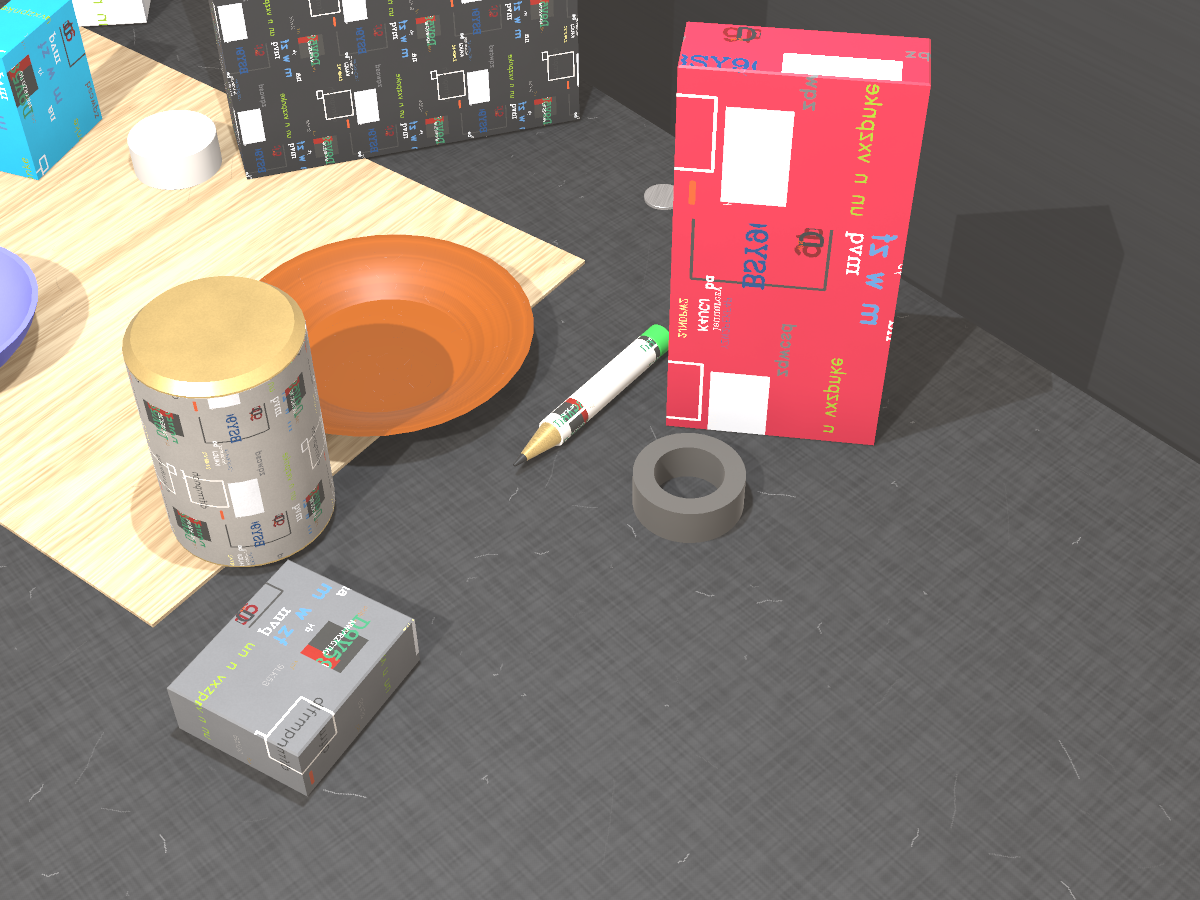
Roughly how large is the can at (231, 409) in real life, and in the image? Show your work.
Actual span ≈ 12.5 cm
Edges: (199, 279), (270, 562)
Span in the image = √((270 − 199)² + (562 − 279)²) = 292 px
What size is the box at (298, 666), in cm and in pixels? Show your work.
Actual span ≈ 8.2 cm
Edges: (228, 753), (359, 593)
Span in the image = √((359 − 228)² + (753 − 593)²) = 207 px
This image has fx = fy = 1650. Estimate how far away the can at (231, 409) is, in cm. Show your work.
Depth = focal length × actual span / span in the image = 1650 × 12.5 / 292 = 70.6 cm
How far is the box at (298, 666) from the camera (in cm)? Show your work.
Depth = focal length × actual span / span in the image = 1650 × 8.2 / 207 = 65.4 cm
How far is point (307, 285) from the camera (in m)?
0.840
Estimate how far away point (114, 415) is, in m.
0.793
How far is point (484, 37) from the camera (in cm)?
91.0
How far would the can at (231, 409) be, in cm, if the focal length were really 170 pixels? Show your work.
Depth = focal length × actual span / span in the image = 170 × 12.5 / 292 = 7.3 cm
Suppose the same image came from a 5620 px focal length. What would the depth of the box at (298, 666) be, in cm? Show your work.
Depth = focal length × actual span / span in the image = 5620 × 8.2 / 207 = 222.6 cm
